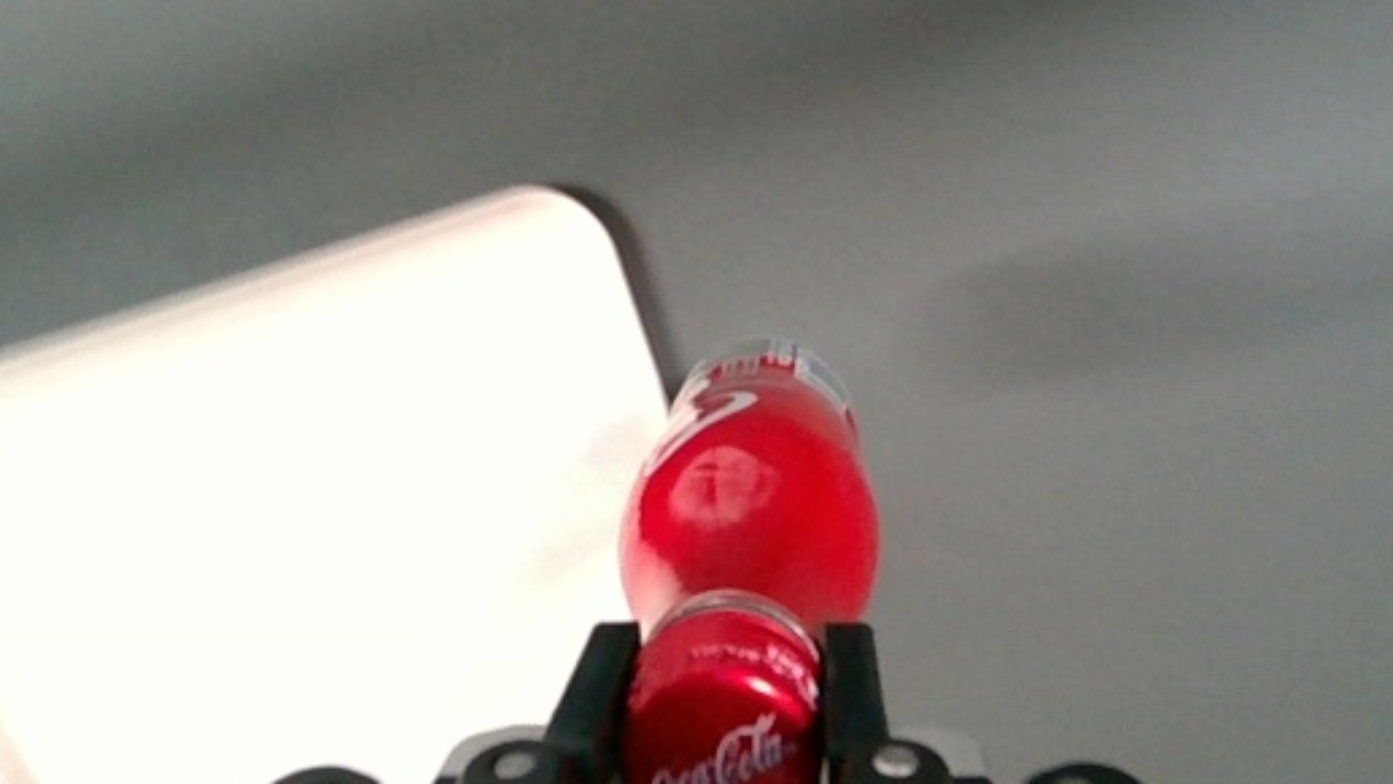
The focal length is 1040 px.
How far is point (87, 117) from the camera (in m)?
0.434
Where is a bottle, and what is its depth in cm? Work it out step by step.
Position in the image: (750, 529)
Edges: (629, 595), (868, 595)
Span in the image = 868 - 629 = 239 px
Physical span ≈ 4.1 cm
Distance = focal length · physical span / span in the image = 1040 · 4.1 / 239 = 17.8 cm
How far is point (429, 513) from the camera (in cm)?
45.1
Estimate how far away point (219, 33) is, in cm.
42.5
